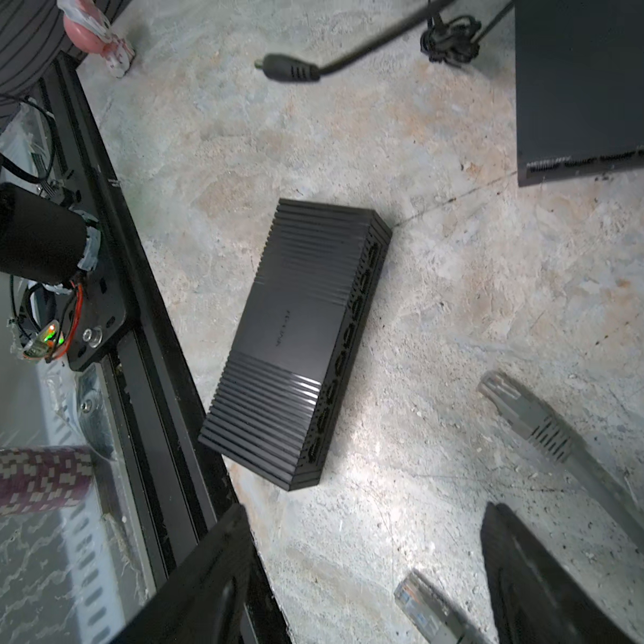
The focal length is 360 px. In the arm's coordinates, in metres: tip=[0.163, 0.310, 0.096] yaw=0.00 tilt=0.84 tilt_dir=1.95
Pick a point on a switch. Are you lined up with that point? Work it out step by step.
Switch: pixel (308, 346)
Spot straight below the gripper: (433, 482)
Offset right in the image ≈ -0.055 m
Offset up in the image ≈ 0.062 m
Image right, in the arm's axes = (cos(yaw), sin(yaw)) = (cos(0.00), sin(0.00)) = (1.000, 0.000)
Image up, in the arm's axes = (-sin(yaw), cos(yaw)) = (0.000, 1.000)
Move = offset right × image right + offset up × image up = -0.055 × (1.000, 0.000) + 0.062 × (0.000, 1.000) = (-0.055, 0.062) m
Target = tip + move = (0.163, 0.310) + (-0.055, 0.062) = (0.108, 0.372) m
Distance to move = √((-0.055)² + 0.062²) = 0.083 m
Lined up (within 0.02 m)? 0.083 ≥ 0.02, so no
